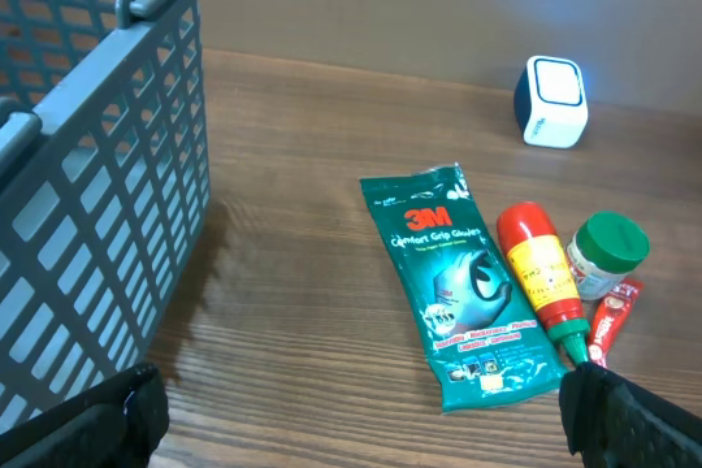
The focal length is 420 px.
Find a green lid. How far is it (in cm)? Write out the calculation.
Position in the image: (612, 241)
Edge pixels: (589, 219), (636, 266)
Apparent size = √((636 - 589)² + (266 - 219)²) = 66 px
True size ≈ 6.3 cm
Depth = focal length · true size / apparent size = 420 · 6.3 / 66 = 40.1 cm
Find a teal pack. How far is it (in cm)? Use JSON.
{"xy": [489, 350], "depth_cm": 39.8}
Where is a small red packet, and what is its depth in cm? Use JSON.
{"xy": [619, 300], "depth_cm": 46.9}
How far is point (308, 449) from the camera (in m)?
0.35
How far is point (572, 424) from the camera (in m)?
0.10
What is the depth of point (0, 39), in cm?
39.4
